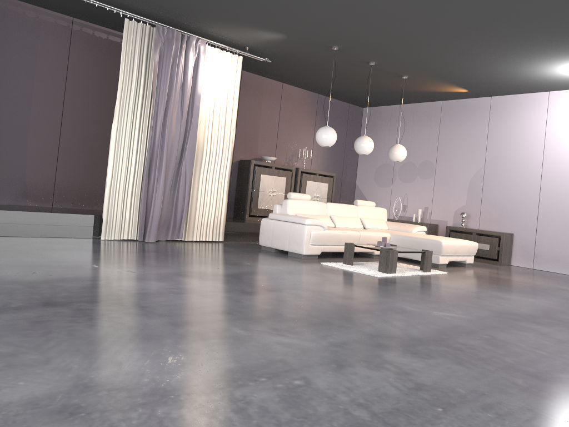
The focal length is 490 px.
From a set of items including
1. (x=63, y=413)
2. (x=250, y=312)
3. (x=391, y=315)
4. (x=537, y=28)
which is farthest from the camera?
(x=537, y=28)

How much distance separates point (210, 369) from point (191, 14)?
5.30m

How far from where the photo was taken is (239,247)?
7035 millimetres

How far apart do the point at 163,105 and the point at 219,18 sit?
1.35 metres

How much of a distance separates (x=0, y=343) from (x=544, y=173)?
8.32m

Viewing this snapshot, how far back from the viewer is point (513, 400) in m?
2.11

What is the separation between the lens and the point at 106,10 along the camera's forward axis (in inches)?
258

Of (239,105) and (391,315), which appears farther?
(239,105)

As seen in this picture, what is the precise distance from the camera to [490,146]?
8970 mm

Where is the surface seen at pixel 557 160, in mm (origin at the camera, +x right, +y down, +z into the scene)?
(4494, -474, 8116)

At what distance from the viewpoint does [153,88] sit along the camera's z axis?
21.0 ft

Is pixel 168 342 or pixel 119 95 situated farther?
pixel 119 95

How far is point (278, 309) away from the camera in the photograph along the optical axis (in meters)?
3.36

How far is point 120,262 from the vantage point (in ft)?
15.4

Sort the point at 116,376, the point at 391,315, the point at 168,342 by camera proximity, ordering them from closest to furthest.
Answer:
the point at 116,376, the point at 168,342, the point at 391,315

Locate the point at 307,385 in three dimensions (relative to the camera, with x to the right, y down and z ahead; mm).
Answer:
(94, 813, 2045)

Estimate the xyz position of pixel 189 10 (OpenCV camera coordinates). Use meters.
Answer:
(-1.20, -2.26, 6.22)

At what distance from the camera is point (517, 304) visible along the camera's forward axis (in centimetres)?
457

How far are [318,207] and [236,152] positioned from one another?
2.30m

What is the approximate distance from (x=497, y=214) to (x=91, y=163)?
6857 mm

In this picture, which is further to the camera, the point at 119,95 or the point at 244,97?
the point at 244,97

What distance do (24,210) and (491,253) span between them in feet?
23.3

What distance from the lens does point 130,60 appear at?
635 cm
